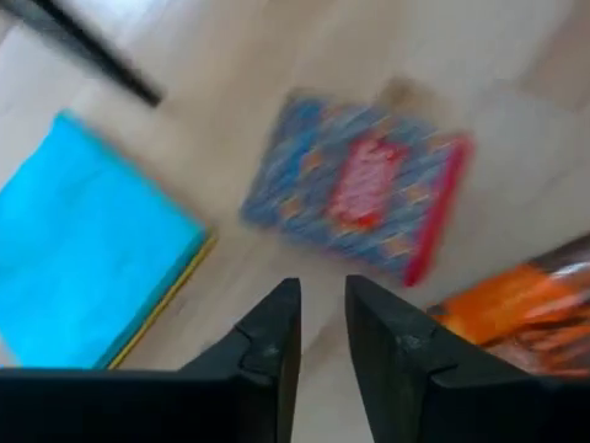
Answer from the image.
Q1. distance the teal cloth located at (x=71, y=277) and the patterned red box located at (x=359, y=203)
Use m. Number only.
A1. 0.165

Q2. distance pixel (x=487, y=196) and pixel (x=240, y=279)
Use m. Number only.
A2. 0.132

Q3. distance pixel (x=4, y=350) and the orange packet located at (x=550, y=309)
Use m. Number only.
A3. 0.300

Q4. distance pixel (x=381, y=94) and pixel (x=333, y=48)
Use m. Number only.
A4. 0.040

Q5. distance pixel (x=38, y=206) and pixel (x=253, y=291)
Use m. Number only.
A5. 0.139

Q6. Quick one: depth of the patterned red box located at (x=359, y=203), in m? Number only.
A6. 0.161

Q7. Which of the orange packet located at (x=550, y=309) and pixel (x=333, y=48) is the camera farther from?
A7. pixel (x=333, y=48)

